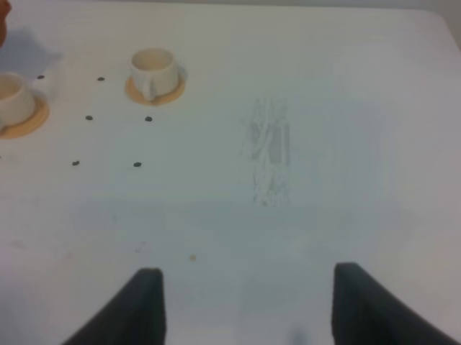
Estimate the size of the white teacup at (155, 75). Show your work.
Physical size: about 6.1 cm
Opposite edges: (144, 49), (164, 94)
Size in pixels = sqrt((164 - 144)^2 + (94 - 49)^2) = 49 px
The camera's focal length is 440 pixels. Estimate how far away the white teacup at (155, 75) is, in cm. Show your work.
Depth = focal length * physical size / size in pixels = 440 * 6.1 / 49 = 54.8 cm
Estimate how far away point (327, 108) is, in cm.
52.7
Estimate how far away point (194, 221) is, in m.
0.42
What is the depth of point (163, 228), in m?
0.41
